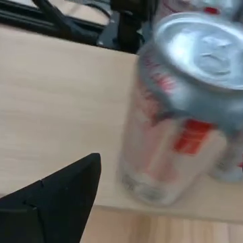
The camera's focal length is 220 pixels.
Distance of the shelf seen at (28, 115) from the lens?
212 millimeters

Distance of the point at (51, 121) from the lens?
212 millimeters

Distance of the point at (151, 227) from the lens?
290 millimeters

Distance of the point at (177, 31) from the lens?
117 millimeters

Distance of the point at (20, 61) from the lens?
251 millimeters

